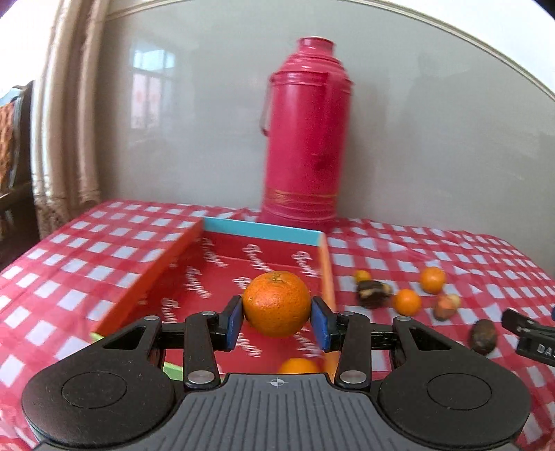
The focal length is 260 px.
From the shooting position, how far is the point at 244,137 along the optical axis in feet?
1.77

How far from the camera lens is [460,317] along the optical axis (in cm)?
26.8

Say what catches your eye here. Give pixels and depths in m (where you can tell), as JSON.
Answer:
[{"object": "small orange", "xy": [299, 366]}, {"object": "large orange", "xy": [276, 303], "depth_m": 0.130}, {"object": "red thermos", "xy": [306, 138], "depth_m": 0.386}, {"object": "red box", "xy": [173, 257], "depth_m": 0.272}]

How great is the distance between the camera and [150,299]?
0.22 meters

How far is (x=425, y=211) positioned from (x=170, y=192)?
63.9cm

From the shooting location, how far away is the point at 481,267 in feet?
1.31

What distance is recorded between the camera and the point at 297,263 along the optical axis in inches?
14.01

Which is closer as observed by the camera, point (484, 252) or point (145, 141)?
point (484, 252)

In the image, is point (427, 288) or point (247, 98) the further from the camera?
point (247, 98)

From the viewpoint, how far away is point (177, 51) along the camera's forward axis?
458 millimetres

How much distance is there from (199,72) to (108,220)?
1.250 feet

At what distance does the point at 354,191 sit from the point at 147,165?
1.671 feet

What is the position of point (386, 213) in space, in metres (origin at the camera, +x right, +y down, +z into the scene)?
(0.264, -0.062, 0.584)

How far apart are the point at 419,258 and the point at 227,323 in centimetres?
40.6

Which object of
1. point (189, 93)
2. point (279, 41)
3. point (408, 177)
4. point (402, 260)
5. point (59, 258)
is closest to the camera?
point (59, 258)

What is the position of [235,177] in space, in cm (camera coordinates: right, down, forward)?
(-9.5, -14.2, 57.7)

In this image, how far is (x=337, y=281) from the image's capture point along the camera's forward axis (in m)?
0.34

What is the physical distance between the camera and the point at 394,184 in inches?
21.91
